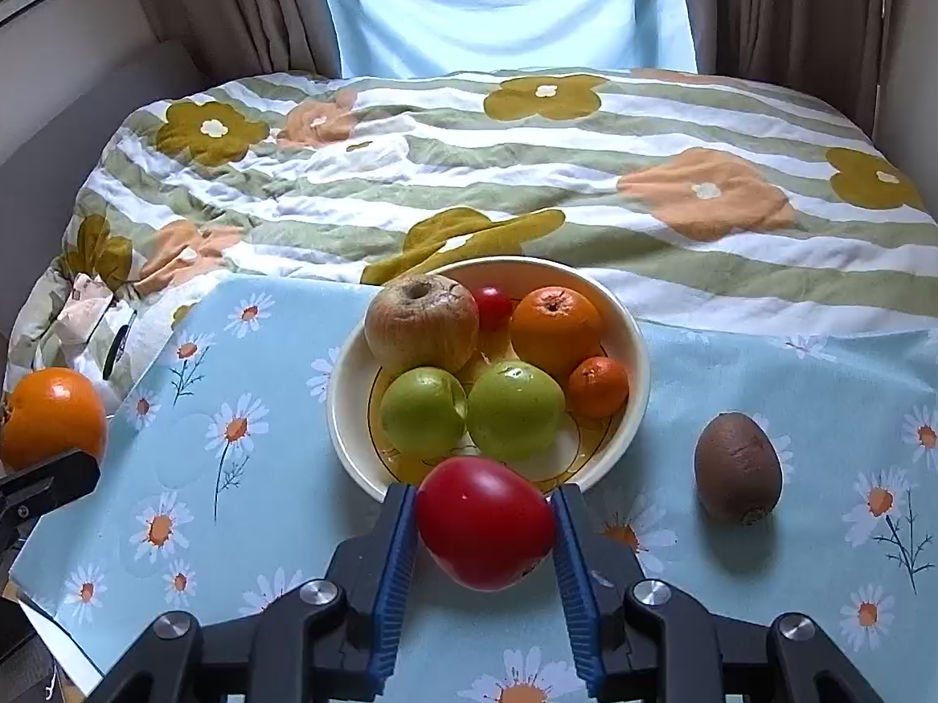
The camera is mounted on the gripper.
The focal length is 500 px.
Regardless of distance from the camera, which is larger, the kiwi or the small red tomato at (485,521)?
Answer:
the kiwi
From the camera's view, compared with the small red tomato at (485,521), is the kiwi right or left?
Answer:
right
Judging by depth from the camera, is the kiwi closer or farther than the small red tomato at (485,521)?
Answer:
farther
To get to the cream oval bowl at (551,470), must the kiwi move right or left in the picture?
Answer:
left
